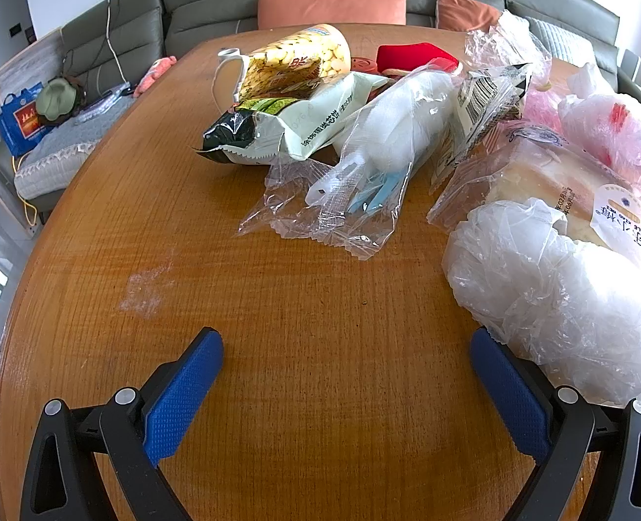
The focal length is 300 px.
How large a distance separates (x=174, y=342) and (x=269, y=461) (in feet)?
0.21

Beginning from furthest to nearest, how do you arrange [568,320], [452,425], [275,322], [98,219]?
1. [98,219]
2. [275,322]
3. [452,425]
4. [568,320]

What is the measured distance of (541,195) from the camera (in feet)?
0.29

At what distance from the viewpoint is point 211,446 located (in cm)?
9.3

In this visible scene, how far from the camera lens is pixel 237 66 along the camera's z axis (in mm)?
125

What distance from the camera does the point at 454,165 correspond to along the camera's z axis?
13.7 centimetres

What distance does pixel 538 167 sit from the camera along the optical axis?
94 millimetres

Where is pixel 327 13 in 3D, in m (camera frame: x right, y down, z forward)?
(0.001, -0.853, 0.796)

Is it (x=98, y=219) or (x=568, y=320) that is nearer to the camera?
(x=568, y=320)

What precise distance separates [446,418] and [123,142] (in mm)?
309

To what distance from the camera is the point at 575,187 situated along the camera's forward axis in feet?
0.28

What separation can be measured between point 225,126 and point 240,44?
1.083 ft

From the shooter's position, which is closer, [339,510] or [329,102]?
[339,510]

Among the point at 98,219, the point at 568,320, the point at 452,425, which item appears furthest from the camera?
the point at 98,219

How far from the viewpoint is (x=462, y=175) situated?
0.405ft

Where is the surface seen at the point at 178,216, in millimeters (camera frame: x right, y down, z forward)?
(-82, -24, 159)

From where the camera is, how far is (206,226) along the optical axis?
0.499 feet

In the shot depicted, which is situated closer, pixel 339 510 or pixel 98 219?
pixel 339 510

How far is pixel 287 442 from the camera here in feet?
0.31

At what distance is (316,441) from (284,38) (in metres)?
0.20

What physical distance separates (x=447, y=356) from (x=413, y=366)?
15 mm

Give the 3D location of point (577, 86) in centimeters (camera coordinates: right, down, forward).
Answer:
(17.1, -12.0, 12.3)
